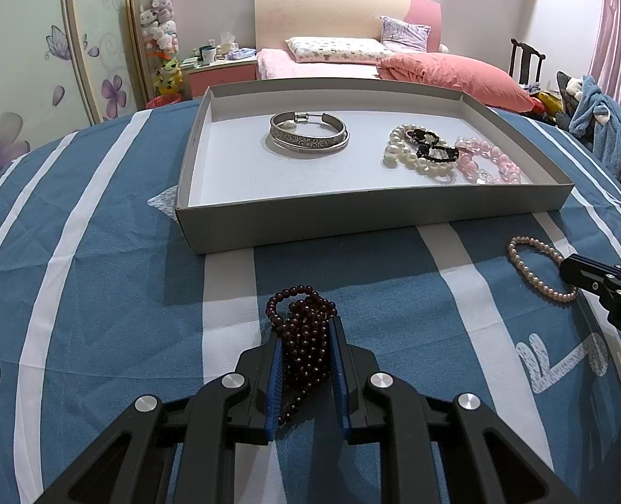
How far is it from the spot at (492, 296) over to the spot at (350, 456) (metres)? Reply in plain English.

As the crow flies, the spot at (492, 296) to the spot at (350, 456) is 0.119 m.

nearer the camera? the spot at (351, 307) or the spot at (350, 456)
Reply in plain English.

Between the spot at (351, 307) and the spot at (350, 456), the one more in the foreground is the spot at (350, 456).

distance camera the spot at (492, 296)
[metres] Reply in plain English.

The spot at (492, 296) sits 0.144 m from the camera.

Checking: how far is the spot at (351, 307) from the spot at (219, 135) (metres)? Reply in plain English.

A string stretched from the spot at (351, 307) to the spot at (219, 135) would measure 0.202 m.

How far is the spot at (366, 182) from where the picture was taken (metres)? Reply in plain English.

From the viewpoint of this photo, the spot at (366, 182) is 0.203 m away.

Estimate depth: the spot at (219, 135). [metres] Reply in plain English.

Along the camera's viewing axis, the spot at (219, 135) is 0.244 m out.

